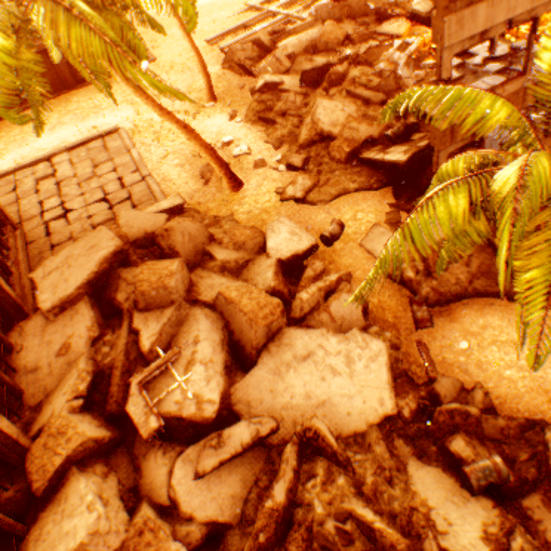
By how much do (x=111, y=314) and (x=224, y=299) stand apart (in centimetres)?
354

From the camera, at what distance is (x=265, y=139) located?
19510 mm

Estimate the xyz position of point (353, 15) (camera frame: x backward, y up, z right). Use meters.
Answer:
(-25.12, 15.05, 4.51)

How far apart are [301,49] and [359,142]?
9899 millimetres

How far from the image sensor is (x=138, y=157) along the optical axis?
68.7 ft

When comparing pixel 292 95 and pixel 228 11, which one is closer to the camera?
pixel 292 95

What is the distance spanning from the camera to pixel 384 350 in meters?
12.7

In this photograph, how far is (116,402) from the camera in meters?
11.8

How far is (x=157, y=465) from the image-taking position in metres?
10.9

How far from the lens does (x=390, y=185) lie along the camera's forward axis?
16917 mm

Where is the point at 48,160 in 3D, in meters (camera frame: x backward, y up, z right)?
(-22.46, 5.58, -10.75)

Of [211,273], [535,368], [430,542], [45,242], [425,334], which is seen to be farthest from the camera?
[45,242]

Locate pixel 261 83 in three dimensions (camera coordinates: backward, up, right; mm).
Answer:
(-20340, 8721, -624)

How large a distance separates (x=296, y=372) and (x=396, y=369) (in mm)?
2723

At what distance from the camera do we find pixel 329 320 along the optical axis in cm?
1352

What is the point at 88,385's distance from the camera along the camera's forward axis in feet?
39.1

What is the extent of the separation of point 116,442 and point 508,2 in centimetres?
1361

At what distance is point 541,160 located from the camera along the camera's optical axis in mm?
5838

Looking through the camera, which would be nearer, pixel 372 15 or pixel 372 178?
pixel 372 178

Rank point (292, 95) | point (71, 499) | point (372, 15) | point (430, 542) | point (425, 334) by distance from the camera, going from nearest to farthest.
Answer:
point (430, 542), point (71, 499), point (425, 334), point (292, 95), point (372, 15)

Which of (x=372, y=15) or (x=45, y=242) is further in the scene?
(x=372, y=15)

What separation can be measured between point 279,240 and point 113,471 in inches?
295

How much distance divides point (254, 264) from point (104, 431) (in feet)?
20.4
